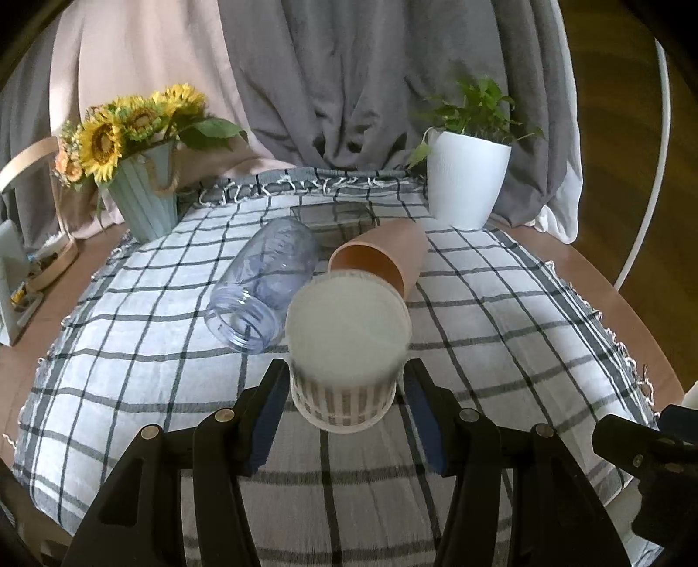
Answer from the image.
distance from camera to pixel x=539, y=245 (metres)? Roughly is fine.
approx. 0.39m
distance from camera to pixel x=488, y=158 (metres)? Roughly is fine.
approx. 0.31m
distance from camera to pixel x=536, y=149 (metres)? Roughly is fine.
approx. 0.33m
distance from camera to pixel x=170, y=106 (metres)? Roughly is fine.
approx. 0.26m
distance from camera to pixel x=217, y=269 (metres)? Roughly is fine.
approx. 0.30m
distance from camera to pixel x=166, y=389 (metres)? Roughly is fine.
approx. 0.17m
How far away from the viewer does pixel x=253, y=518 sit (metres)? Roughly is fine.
approx. 0.11m
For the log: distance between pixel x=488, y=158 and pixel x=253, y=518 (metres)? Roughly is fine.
approx. 0.46m
